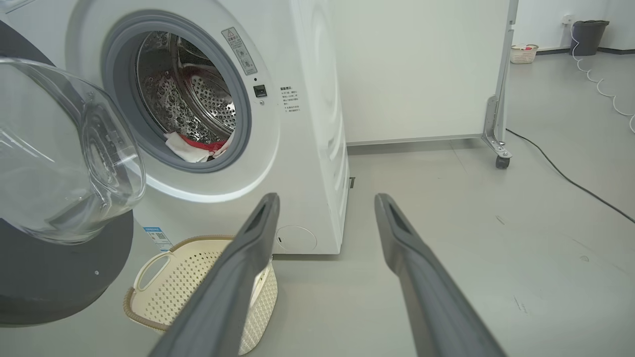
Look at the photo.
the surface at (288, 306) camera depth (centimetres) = 52.8
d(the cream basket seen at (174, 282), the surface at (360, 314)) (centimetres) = 41.6
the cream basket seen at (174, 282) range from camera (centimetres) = 54.6
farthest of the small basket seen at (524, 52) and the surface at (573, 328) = small basket seen at (524, 52)
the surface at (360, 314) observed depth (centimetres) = 49.0
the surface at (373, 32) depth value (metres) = 0.794
